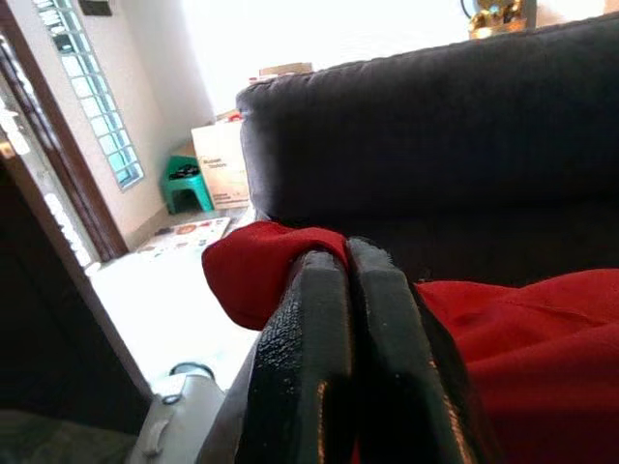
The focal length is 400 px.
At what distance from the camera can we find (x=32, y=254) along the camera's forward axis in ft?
2.814

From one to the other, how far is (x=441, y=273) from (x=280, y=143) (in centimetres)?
28.0

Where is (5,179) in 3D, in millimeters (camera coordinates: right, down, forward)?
(-610, -102, 767)

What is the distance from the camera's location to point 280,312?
67 millimetres

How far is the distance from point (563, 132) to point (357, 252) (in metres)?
0.475

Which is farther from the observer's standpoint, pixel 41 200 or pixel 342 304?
pixel 41 200

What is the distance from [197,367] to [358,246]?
3.538ft

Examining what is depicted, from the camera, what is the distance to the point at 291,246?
95mm

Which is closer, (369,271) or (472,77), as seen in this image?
(369,271)

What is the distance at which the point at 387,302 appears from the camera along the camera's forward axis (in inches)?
2.59

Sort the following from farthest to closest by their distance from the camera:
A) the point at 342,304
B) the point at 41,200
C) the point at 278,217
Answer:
the point at 41,200, the point at 278,217, the point at 342,304

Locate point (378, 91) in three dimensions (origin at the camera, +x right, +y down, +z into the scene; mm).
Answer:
(82, -175, 491)

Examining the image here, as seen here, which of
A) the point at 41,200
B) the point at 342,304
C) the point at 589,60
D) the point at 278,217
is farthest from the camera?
the point at 41,200

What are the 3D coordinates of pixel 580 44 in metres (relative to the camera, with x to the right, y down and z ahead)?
(0.301, -0.209, 0.436)

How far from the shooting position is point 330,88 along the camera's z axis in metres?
0.511

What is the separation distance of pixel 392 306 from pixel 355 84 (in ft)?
1.578

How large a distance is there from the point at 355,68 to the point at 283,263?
1.542ft

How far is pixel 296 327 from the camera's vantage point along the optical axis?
0.061 meters

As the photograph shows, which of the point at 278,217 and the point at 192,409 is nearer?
the point at 278,217

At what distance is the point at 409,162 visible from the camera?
1.641 feet

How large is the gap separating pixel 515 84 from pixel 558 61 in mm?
51

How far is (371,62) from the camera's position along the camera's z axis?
0.505m

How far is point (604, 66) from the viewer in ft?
1.409
